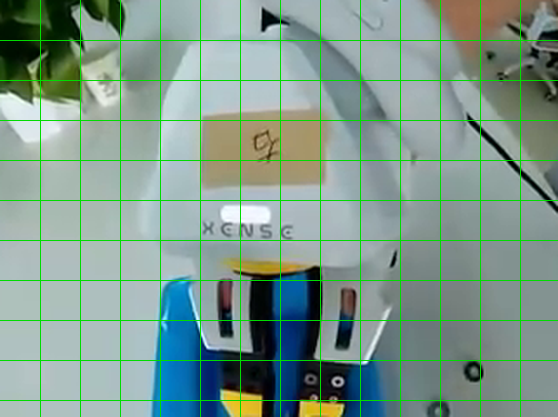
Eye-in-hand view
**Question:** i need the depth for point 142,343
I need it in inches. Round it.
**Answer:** ~10 in.

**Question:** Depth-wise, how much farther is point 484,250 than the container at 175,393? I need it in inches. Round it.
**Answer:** ~3 in.

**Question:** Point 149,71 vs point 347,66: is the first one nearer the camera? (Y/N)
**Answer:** N.

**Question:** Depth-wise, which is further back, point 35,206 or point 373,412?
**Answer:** Point 35,206.

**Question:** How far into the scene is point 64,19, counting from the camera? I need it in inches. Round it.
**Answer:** ~14 in.

